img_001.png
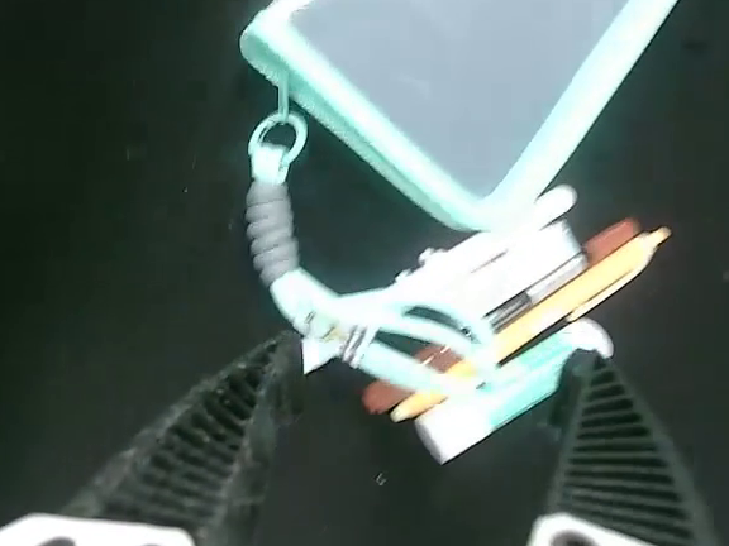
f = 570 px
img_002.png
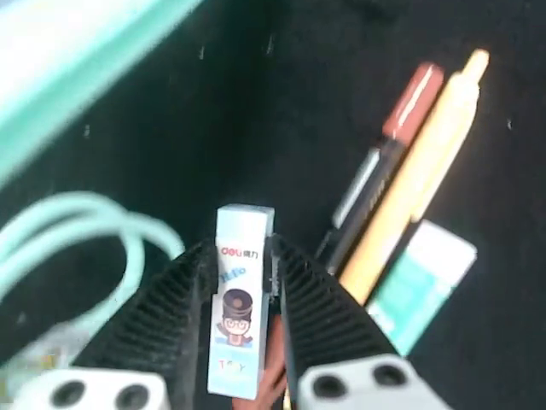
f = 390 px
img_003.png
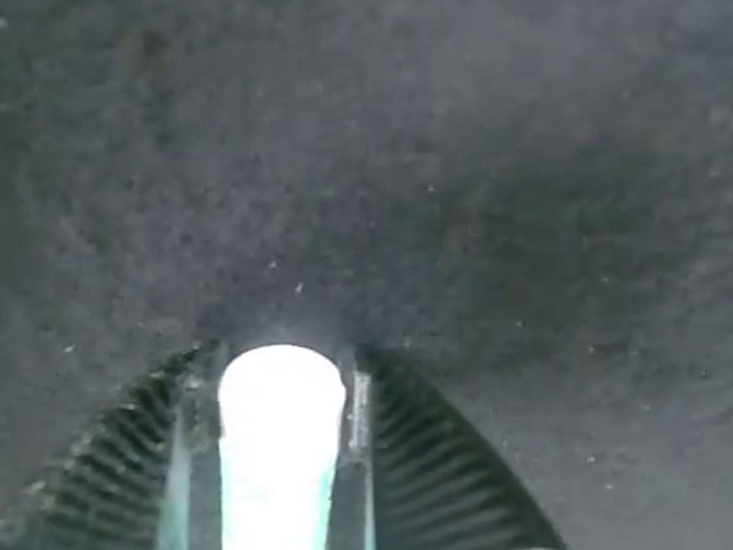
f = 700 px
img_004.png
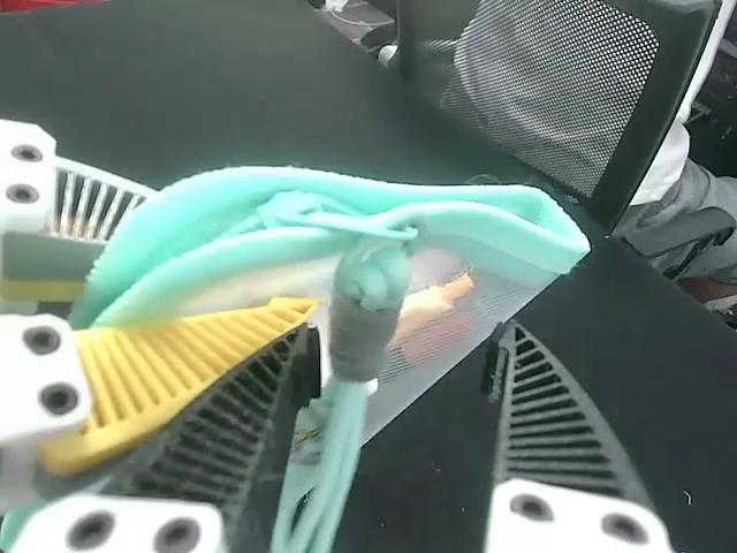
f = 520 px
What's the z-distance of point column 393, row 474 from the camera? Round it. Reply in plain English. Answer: Depth: 30 cm.
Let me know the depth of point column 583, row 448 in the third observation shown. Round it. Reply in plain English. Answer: About 15 cm.
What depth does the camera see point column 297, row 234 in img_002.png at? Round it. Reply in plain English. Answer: Around 14 cm.
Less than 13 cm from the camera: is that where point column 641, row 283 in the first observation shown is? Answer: No.
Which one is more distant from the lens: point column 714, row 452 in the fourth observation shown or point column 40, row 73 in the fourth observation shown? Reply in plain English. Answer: Point column 40, row 73 in the fourth observation shown.
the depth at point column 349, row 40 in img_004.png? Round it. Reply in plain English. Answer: 64 cm, roughly.
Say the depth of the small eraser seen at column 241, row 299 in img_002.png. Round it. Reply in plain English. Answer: I'd estimate 13 cm.
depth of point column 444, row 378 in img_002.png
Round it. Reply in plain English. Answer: Estimated at 16 cm.
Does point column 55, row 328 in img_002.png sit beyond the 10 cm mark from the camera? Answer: Yes.
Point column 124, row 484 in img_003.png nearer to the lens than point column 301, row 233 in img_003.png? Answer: Yes.
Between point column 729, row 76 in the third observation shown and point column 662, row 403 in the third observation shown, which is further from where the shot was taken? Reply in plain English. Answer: Looks like point column 662, row 403 in the third observation shown.
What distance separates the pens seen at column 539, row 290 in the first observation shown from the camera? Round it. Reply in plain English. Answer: It's about 24 cm away.
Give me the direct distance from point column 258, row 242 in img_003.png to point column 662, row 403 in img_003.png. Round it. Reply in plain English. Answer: ~8 cm
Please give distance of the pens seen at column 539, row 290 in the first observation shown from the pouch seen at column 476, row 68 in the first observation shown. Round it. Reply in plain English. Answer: About 10 cm, straight-line.
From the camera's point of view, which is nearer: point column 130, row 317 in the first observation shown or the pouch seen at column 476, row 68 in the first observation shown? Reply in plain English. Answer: Point column 130, row 317 in the first observation shown, by the look of it.
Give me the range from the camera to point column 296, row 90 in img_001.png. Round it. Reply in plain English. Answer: That's 22 cm.
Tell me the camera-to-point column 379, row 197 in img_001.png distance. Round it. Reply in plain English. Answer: It's roughly 23 cm from the lens.
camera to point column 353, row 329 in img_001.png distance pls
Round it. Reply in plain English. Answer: Maybe 21 cm.
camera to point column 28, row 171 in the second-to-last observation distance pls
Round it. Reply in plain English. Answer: Depth: 11 cm.
